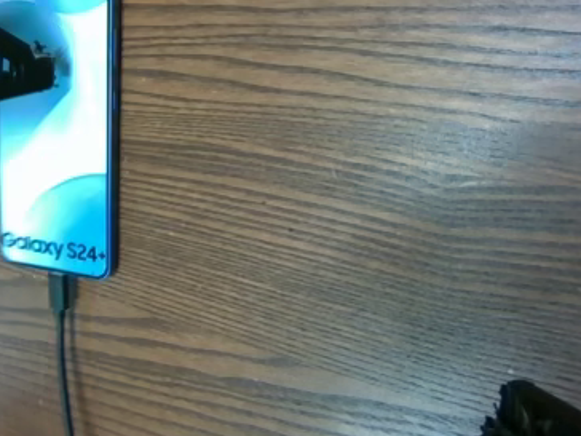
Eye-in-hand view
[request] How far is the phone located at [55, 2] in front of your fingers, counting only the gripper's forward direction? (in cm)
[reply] approximately 20.7cm
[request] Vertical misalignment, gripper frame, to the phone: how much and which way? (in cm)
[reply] up 6.1cm
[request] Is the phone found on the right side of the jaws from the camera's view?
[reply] no
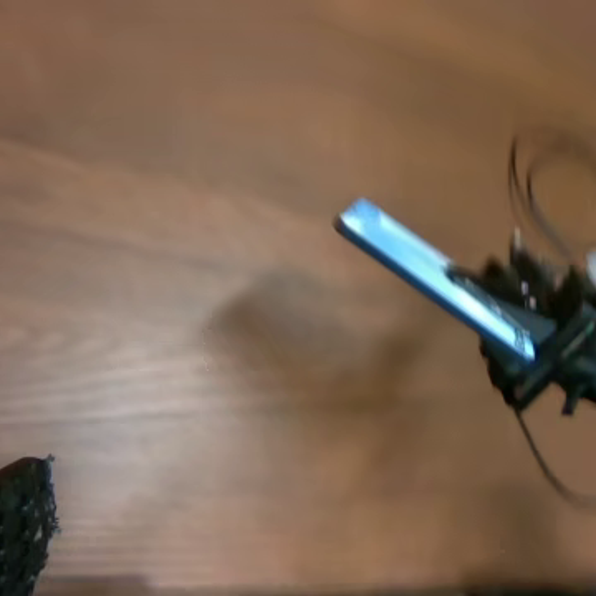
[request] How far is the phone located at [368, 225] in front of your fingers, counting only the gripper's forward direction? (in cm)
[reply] approximately 29.2cm
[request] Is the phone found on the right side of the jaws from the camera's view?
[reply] yes
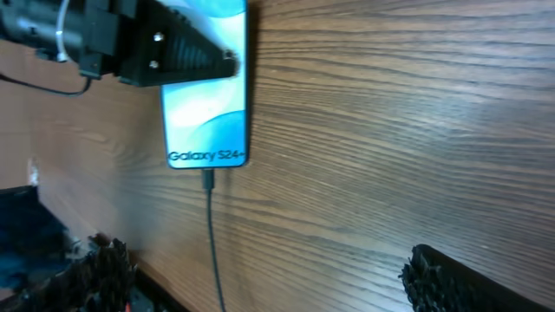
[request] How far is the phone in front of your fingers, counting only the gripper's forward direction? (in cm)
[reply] approximately 17.9cm
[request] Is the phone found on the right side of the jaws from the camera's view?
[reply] no
